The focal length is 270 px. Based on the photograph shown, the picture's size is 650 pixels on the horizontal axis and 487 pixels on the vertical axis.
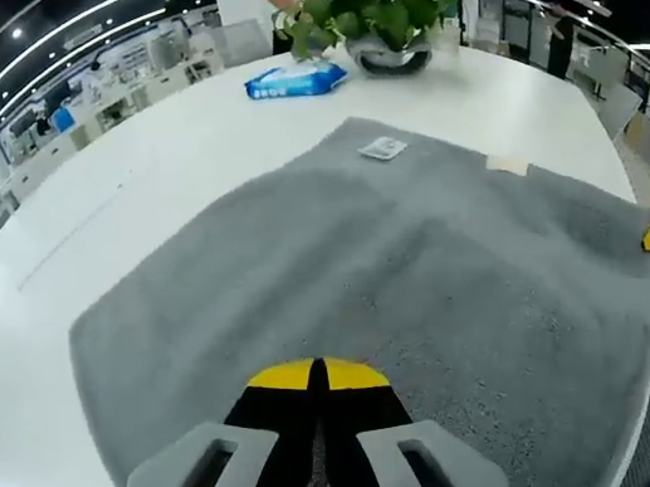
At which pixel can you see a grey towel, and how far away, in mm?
(377,269), 156 mm

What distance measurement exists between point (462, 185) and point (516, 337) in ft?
0.443

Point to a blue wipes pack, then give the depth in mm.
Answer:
(293, 78), 389 mm

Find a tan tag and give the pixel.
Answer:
[508, 166]

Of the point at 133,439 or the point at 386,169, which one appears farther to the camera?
the point at 386,169

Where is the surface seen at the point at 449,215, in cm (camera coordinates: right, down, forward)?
(9.2, -2.1, 18.1)

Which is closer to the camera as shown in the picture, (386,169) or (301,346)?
(301,346)

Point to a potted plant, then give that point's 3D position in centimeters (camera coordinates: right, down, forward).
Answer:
[384, 30], at (10.9, -37.1, 34.9)

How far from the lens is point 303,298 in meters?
0.149

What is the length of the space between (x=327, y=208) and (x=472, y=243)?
0.107m

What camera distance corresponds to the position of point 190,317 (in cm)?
14.5

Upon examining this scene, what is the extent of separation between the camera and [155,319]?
14.7cm

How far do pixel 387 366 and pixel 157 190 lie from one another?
0.288 m

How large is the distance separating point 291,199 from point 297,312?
0.099 metres

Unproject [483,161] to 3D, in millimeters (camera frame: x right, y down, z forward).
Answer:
(161, -83, 228)

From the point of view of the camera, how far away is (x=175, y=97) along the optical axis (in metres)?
0.631

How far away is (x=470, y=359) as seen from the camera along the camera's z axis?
0.370 feet

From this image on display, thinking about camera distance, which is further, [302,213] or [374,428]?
[302,213]

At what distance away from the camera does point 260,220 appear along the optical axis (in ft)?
0.644

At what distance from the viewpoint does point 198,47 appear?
81.66 inches

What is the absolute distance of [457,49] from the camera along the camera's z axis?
42.9 centimetres

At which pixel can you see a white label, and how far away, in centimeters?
(382,147), 25.2 centimeters

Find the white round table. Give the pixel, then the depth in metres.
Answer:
[87,194], 0.306 metres
